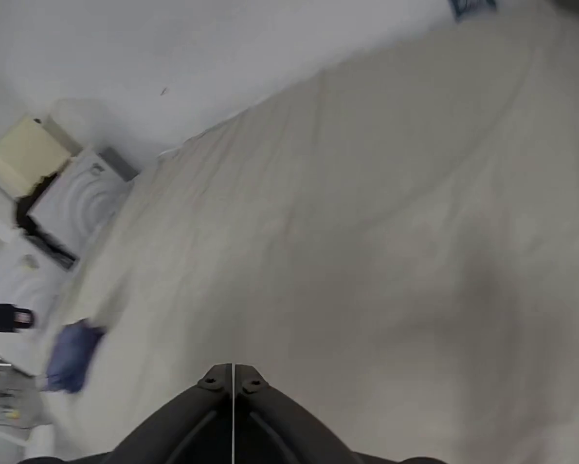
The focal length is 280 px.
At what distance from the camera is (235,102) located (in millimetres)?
1085

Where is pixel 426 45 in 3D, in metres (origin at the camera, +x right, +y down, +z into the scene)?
(0.416, -0.522, 0.626)

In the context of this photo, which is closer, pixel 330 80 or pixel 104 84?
pixel 330 80

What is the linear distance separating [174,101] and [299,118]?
77.4cm

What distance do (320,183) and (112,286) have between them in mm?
558

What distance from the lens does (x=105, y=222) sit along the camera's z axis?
1.015 m

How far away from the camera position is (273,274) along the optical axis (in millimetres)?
370

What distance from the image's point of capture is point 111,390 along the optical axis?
354 mm

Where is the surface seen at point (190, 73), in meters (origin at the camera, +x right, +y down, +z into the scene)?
(-0.381, -0.678, 0.995)

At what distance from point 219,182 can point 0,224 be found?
199.4 centimetres

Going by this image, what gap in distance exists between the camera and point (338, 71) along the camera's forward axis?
2.590 feet

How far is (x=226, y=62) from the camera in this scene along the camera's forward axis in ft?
3.101

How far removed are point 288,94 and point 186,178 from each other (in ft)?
1.423

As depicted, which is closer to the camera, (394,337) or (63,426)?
(394,337)

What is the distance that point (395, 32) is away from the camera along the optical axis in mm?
747

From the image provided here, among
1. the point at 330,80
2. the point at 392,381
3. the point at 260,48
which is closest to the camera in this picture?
the point at 392,381

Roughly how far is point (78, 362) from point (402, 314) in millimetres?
597

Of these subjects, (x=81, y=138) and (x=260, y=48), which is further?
(x=81, y=138)

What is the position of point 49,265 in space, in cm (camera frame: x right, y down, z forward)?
(-114.6, 15.1, 98.0)

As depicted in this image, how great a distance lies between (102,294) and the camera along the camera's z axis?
58.7cm

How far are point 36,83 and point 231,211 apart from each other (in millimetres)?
1680

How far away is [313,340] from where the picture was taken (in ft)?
0.927

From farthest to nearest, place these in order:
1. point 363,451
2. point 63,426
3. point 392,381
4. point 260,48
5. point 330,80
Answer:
1. point 260,48
2. point 330,80
3. point 63,426
4. point 392,381
5. point 363,451
